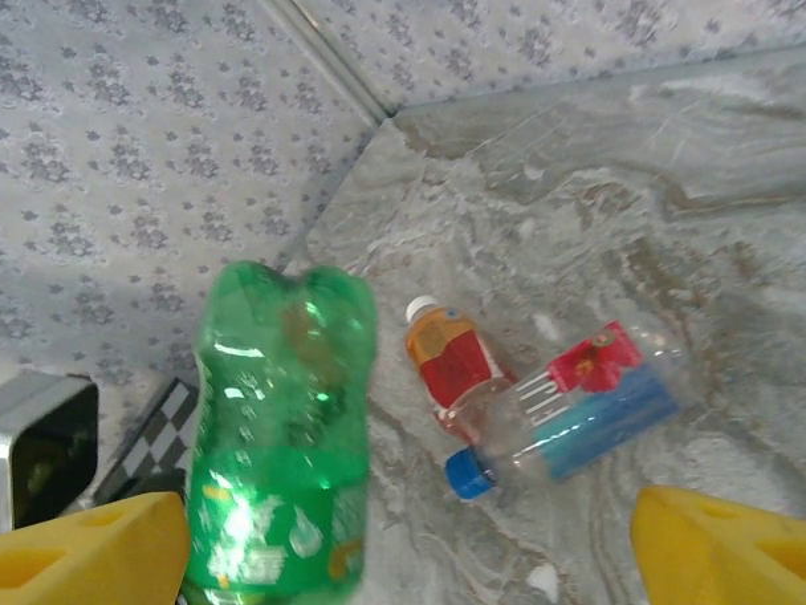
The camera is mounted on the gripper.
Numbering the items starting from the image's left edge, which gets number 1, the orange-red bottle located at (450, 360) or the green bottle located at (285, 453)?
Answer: The green bottle.
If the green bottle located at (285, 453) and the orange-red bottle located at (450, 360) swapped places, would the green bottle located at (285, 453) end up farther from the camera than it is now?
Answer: Yes.
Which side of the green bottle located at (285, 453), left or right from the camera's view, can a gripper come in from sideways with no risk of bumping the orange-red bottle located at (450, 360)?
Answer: Left.
